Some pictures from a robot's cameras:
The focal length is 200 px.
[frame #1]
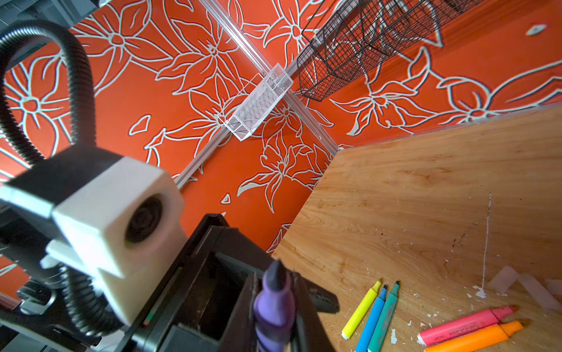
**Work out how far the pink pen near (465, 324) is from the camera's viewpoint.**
around 26.5 cm

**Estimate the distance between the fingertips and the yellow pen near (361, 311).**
around 38.0 cm

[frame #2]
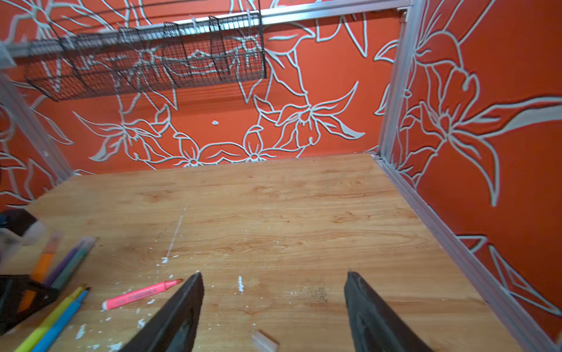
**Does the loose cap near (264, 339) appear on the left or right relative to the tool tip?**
left

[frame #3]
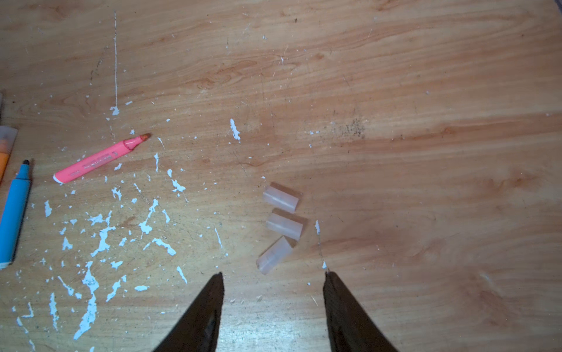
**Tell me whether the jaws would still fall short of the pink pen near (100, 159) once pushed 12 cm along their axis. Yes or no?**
yes

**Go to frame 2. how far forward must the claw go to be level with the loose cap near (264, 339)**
around 8.4 cm

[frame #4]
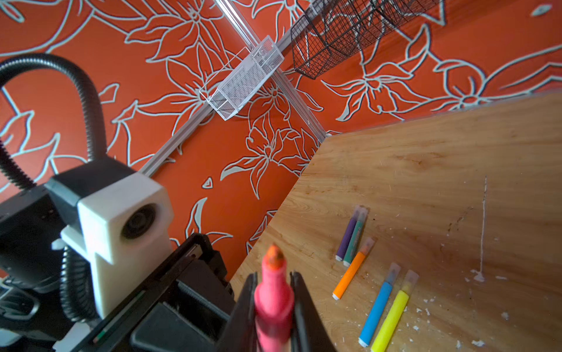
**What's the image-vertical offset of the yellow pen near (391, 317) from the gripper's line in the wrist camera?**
23.6 cm down

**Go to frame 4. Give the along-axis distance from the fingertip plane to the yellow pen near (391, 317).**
around 11.0 cm

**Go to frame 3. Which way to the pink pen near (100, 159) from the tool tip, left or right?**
left

